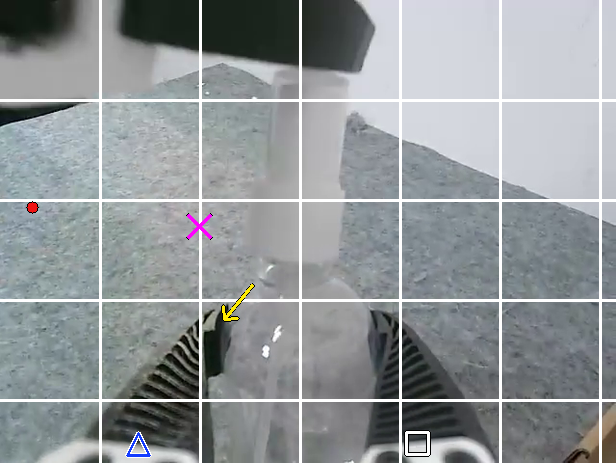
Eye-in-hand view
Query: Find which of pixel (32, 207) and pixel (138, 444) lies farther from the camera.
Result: Pixel (32, 207).
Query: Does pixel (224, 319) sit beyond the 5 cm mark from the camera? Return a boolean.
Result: True
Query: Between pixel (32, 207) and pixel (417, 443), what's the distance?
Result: 39.1 cm.
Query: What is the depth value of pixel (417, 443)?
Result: 7.6 cm.
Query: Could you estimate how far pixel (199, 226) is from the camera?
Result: 35.8 cm.
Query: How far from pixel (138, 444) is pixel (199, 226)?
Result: 29.3 cm.
